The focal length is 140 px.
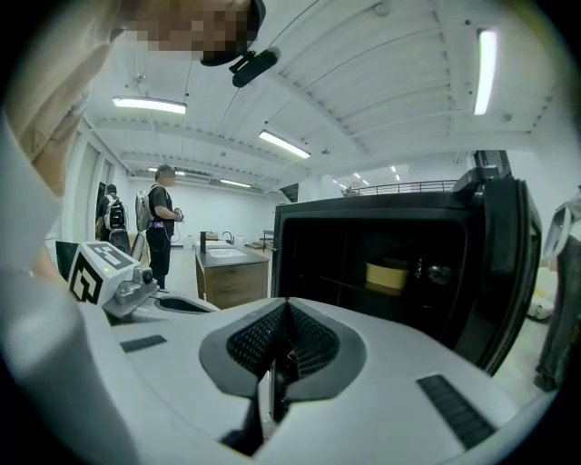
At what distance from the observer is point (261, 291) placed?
1003 millimetres

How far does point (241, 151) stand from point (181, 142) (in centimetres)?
158.8

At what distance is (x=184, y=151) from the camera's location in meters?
2.91

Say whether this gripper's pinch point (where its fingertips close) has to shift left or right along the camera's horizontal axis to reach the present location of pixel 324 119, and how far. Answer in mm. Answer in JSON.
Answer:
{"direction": "right", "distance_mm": 503}

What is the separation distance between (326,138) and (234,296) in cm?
297.4

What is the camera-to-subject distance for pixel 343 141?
244.3 cm

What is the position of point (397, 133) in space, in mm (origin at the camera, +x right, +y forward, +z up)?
(1950, 1866, 1733)

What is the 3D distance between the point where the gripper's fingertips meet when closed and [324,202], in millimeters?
184

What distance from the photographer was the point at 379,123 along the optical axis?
1.75m

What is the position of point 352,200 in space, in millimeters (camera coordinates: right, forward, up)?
(98, 207, 44)

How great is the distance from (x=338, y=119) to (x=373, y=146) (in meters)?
1.14

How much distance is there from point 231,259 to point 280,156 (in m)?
3.25

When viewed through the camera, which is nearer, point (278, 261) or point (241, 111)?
point (278, 261)

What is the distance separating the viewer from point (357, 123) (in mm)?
1902

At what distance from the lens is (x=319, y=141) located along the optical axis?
100.68 inches

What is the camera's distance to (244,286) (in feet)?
3.01

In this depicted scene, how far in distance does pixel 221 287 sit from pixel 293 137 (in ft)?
9.34

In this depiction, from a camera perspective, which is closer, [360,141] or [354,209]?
[354,209]

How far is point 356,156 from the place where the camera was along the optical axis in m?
2.95

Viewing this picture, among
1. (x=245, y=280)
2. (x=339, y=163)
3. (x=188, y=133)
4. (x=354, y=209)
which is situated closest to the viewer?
(x=354, y=209)

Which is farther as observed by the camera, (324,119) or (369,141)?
(369,141)

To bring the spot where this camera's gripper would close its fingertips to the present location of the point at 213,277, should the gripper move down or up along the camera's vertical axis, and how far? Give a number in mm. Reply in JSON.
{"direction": "down", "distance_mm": 266}

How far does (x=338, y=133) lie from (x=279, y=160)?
1.83 metres

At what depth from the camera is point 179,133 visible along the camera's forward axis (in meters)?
1.96

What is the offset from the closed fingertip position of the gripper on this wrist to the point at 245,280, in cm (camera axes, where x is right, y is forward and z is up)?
(-32.7, 81.7, -32.8)

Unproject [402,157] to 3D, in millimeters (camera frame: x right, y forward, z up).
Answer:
(2460, 2355, 1553)

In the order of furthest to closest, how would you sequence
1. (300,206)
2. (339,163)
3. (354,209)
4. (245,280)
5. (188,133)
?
(339,163) > (188,133) > (245,280) > (300,206) > (354,209)
